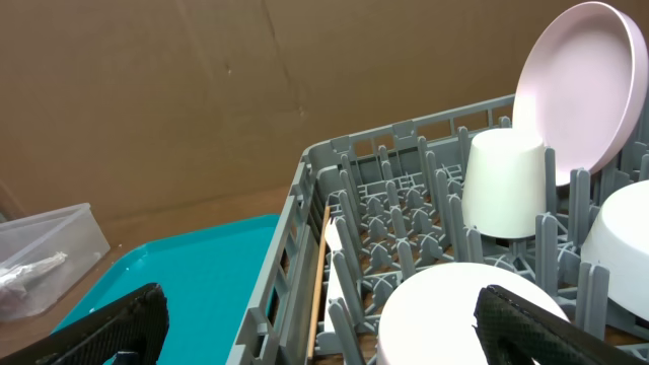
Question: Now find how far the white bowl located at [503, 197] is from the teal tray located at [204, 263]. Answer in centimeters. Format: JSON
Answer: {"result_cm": 41.0}

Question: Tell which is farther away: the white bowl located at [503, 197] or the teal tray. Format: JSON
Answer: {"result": "teal tray"}

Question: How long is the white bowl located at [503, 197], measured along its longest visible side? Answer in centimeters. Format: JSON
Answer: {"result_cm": 9.9}

